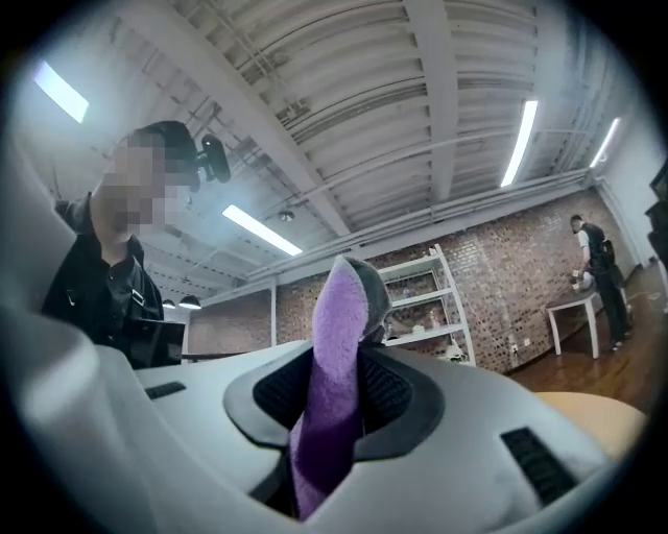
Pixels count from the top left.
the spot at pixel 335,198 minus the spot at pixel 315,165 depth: 0.52 m
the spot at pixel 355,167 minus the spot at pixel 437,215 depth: -0.30 m
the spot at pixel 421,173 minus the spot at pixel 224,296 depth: -2.22 m
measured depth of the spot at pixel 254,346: 3.13 m
